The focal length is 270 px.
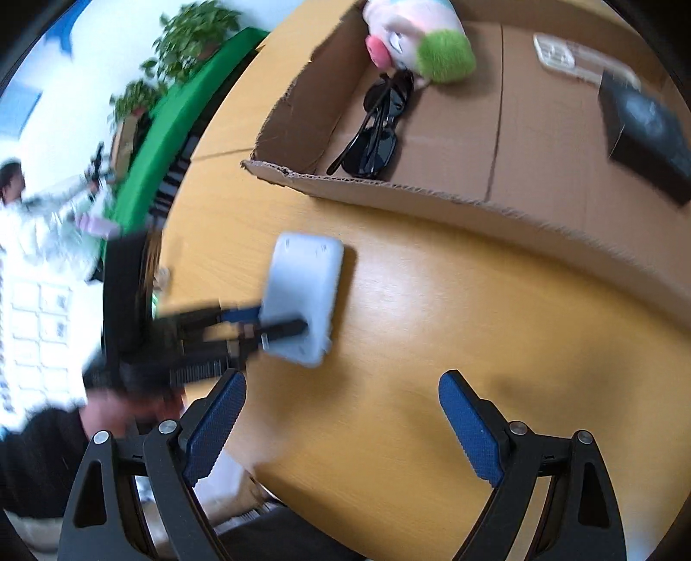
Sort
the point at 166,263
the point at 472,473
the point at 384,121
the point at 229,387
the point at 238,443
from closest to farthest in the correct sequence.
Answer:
the point at 229,387 < the point at 472,473 < the point at 384,121 < the point at 238,443 < the point at 166,263

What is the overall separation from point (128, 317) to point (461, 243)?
0.212 meters

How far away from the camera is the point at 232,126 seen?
356 millimetres

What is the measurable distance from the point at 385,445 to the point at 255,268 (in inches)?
8.16

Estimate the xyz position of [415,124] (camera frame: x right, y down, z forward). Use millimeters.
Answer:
(64, -148, 187)

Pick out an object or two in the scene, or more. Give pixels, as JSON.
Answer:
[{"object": "pink pig plush", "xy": [414, 39]}, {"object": "small black box", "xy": [643, 133]}]

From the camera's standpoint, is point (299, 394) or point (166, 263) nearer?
point (299, 394)

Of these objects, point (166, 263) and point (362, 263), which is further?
point (166, 263)

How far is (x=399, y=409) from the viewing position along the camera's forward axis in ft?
0.575

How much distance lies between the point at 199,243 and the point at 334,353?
26.8 centimetres

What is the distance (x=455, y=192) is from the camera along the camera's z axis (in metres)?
0.168

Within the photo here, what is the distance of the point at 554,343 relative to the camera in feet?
0.418

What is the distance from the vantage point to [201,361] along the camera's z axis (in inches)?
5.01

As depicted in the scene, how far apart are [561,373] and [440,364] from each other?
8.7cm

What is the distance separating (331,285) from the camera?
192 mm

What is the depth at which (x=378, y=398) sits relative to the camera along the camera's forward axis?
18.5cm

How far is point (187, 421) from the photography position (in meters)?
0.071

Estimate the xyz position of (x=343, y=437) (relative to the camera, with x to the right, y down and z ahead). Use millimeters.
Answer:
(2, 114, 194)
